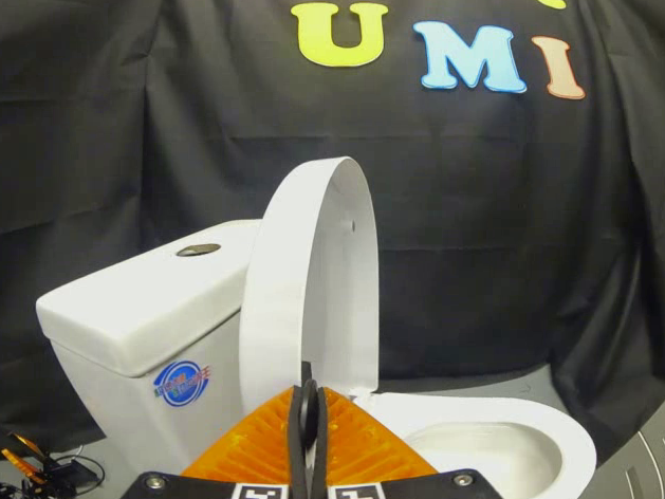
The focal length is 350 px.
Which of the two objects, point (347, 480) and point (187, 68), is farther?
point (187, 68)

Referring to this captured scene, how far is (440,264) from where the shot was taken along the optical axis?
1036 mm

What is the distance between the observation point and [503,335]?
106.1 cm

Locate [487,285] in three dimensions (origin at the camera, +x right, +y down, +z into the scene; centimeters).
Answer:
(50.3, 13.4, 103.6)

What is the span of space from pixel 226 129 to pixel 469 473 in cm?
111.2

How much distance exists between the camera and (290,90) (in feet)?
3.18

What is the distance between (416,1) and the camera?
0.91m

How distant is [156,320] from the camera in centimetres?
19.4

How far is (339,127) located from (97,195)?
751 mm

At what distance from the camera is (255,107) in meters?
0.98

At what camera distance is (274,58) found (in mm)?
946

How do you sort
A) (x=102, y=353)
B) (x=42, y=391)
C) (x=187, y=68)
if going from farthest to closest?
(x=187, y=68) > (x=42, y=391) > (x=102, y=353)

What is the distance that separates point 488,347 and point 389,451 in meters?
1.16

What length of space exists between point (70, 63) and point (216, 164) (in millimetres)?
621

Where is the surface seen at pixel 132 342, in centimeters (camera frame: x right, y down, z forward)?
(-11.9, 6.4, 17.5)

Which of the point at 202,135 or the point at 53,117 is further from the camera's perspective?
the point at 202,135

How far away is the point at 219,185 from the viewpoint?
102.5 centimetres
